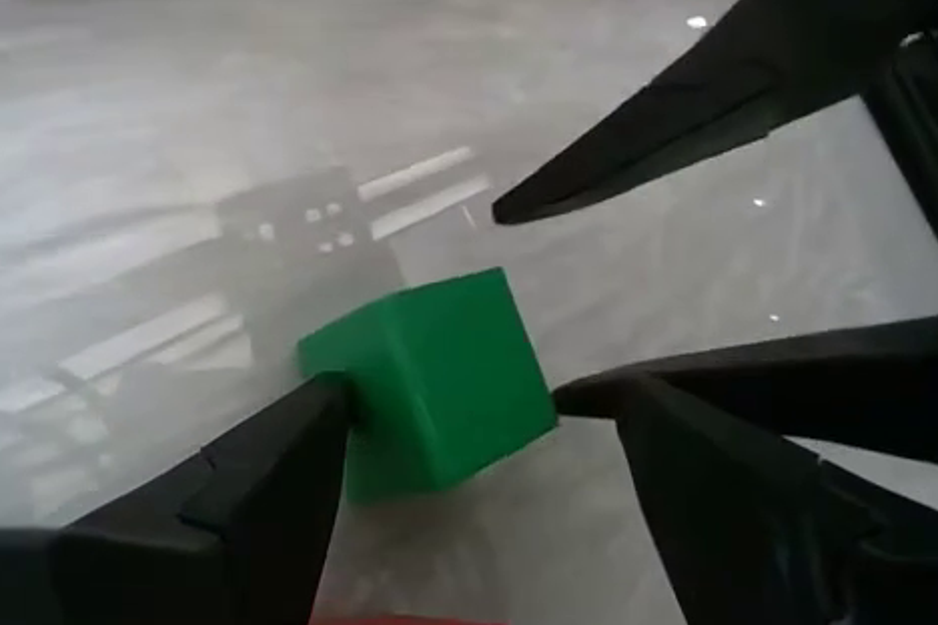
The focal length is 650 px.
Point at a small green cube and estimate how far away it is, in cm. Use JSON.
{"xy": [429, 379], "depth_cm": 9.6}
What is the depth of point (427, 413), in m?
0.09
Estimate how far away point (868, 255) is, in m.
0.31
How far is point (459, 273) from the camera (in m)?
0.14
